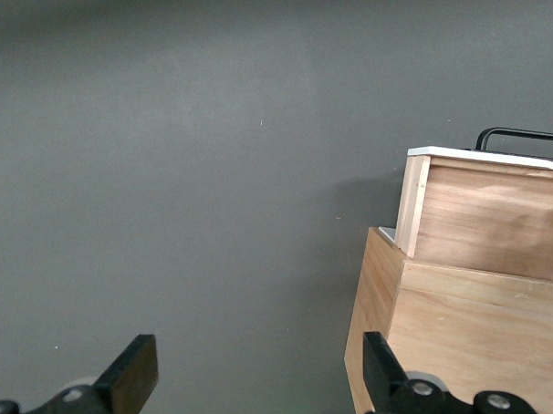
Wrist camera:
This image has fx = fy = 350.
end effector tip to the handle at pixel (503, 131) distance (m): 0.415
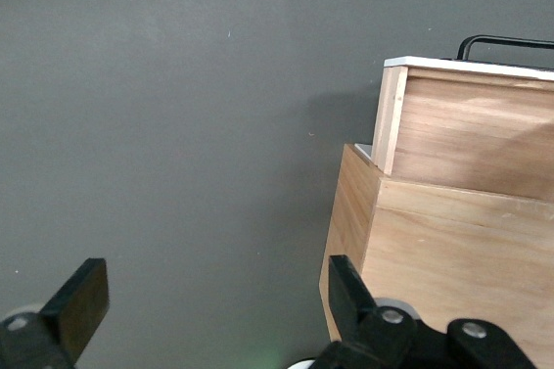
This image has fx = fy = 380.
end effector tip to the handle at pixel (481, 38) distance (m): 0.416
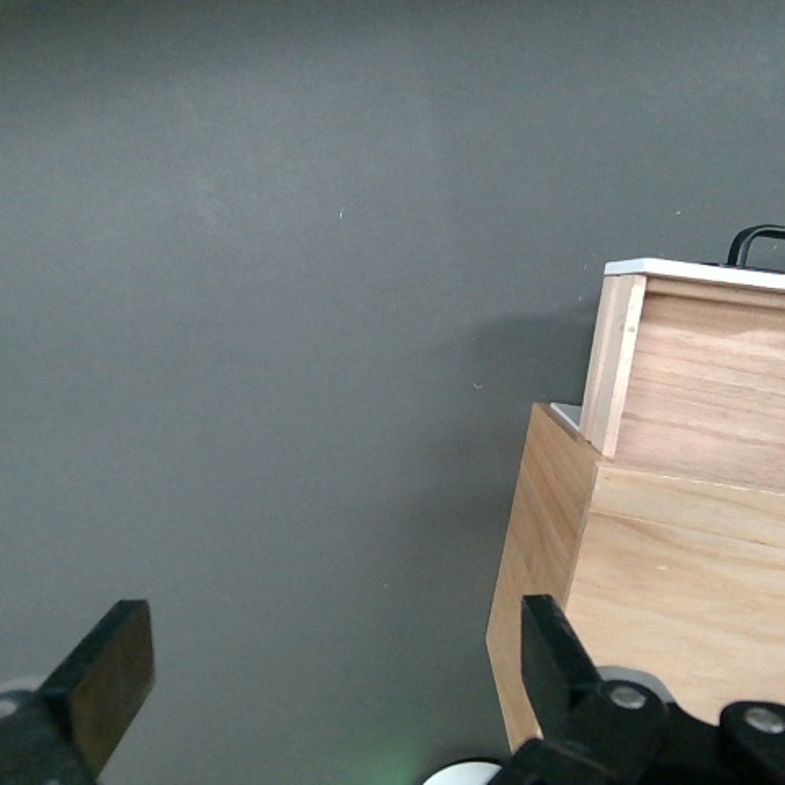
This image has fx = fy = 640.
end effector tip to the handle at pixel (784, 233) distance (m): 0.421
